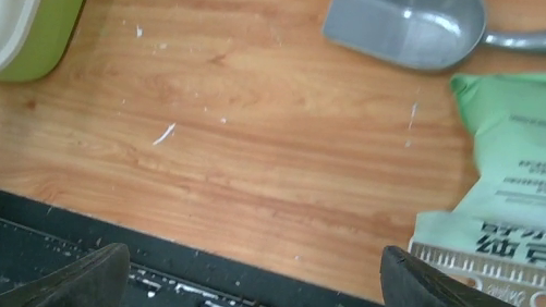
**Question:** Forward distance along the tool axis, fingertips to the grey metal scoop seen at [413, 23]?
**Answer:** 27.7 cm

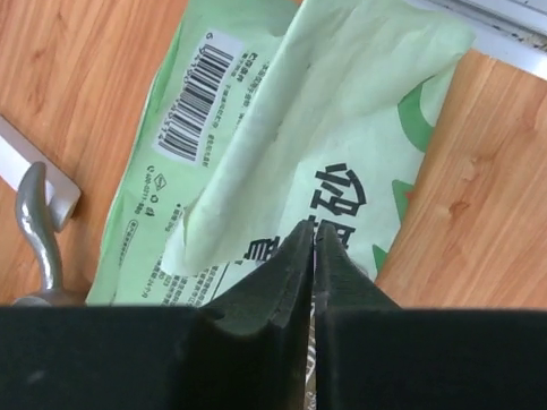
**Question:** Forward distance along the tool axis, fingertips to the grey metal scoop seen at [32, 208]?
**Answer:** 10.1 cm

